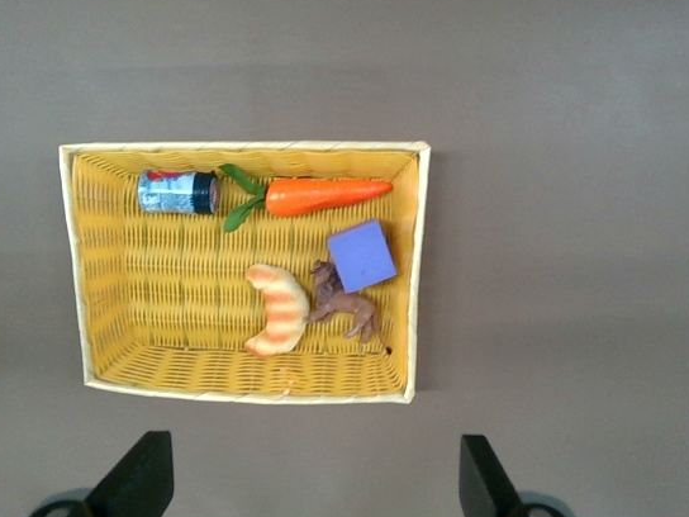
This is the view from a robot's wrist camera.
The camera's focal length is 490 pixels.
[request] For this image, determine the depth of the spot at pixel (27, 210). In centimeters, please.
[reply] The camera is 60.6cm from the spot at pixel (27, 210).
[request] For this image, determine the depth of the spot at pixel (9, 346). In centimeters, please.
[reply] The camera is 64.0cm from the spot at pixel (9, 346).
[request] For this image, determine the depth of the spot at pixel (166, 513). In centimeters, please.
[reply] The camera is 66.6cm from the spot at pixel (166, 513).
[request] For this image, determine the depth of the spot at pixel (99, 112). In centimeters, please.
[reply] The camera is 57.8cm from the spot at pixel (99, 112).
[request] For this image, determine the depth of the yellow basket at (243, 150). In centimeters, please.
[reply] The camera is 50.4cm from the yellow basket at (243, 150).
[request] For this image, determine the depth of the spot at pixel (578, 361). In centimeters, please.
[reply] The camera is 58.8cm from the spot at pixel (578, 361).
